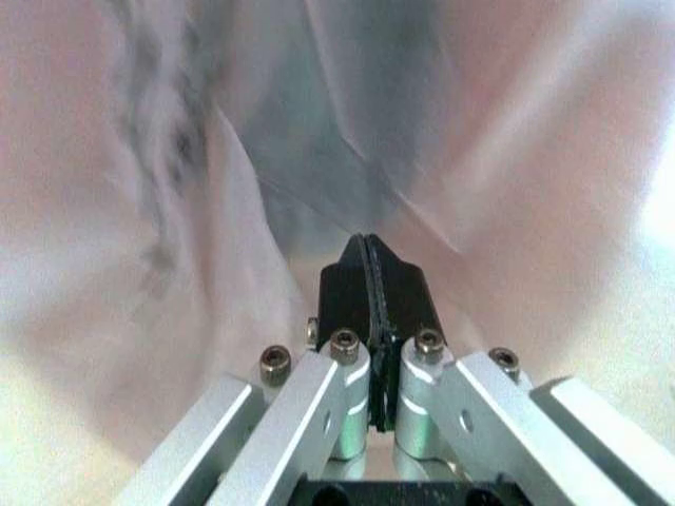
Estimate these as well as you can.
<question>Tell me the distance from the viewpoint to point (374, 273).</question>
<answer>About 118 millimetres</answer>
